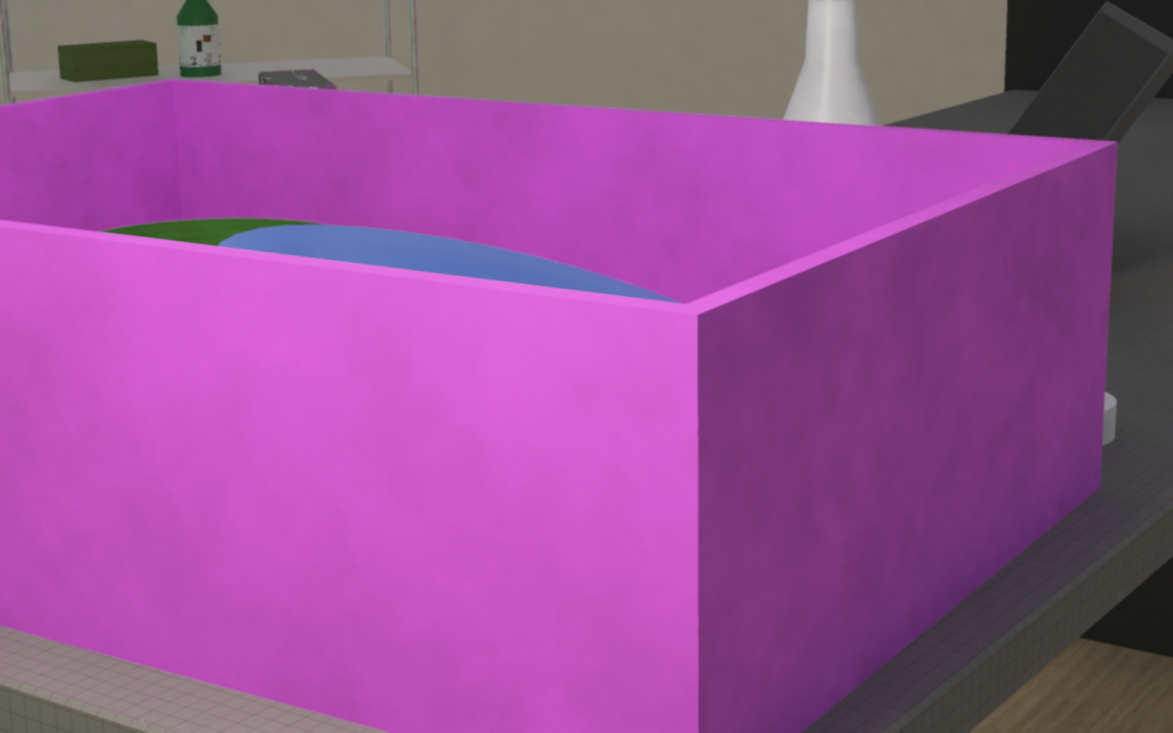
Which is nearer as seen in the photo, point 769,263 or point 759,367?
point 759,367

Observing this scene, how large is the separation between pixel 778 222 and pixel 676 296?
7.6cm

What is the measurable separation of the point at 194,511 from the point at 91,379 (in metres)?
0.067

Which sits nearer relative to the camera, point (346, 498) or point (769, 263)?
point (346, 498)

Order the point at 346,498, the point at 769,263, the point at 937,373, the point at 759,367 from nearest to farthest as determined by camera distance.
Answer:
1. the point at 759,367
2. the point at 346,498
3. the point at 937,373
4. the point at 769,263

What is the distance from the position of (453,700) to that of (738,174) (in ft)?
1.378

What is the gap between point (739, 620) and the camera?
0.676m

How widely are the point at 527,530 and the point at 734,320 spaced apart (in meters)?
0.102

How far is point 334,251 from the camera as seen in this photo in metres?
0.937

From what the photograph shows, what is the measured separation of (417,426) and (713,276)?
404mm

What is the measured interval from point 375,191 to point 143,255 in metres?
0.442

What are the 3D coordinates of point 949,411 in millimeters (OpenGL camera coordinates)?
(146, -18, -814)

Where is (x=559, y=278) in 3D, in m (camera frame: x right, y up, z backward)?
(-0.013, 0.043, -0.984)

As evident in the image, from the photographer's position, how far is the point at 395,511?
71.0 centimetres

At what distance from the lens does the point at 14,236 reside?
2.574 feet

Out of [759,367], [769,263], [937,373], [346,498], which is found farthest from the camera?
[769,263]

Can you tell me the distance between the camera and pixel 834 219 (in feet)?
3.374

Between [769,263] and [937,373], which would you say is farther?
[769,263]

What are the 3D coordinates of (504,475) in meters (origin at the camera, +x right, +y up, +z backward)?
(-0.027, -0.037, -0.681)

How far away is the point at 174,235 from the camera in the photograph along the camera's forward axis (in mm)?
1190

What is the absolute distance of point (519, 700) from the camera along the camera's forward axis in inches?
27.53

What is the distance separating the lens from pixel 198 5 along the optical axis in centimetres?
284.4

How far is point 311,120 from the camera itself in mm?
1199
